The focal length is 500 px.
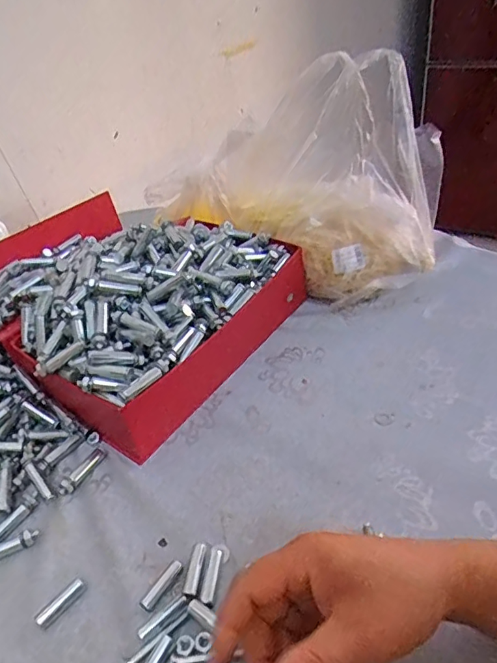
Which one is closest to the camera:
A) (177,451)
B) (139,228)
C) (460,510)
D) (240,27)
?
(460,510)

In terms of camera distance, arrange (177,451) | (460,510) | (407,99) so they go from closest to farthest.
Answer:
(460,510)
(177,451)
(407,99)

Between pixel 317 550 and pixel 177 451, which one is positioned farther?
pixel 177 451

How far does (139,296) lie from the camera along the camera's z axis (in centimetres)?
50.3

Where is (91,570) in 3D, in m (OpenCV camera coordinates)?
(-0.126, 0.191, 0.403)

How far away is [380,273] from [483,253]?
0.17 meters

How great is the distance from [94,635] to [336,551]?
8.07 inches

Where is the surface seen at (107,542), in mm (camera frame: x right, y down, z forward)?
(-118, 177, 421)

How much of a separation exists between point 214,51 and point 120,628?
1047 millimetres

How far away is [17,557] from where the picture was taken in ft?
1.37

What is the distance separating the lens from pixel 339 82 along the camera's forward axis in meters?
0.59

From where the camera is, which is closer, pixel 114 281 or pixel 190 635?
pixel 190 635

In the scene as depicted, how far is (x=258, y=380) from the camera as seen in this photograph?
55.1 cm

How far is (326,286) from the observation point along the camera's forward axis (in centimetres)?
61.2

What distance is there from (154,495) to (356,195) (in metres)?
0.42

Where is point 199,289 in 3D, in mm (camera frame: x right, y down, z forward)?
(-53, -46, 547)

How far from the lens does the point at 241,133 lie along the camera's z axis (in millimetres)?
627

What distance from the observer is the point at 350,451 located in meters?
0.47

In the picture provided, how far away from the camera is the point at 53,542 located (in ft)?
1.40

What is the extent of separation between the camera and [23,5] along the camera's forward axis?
748 mm

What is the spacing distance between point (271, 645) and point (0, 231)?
0.61m

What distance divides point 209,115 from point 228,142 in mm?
514

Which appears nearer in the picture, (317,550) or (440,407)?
(317,550)
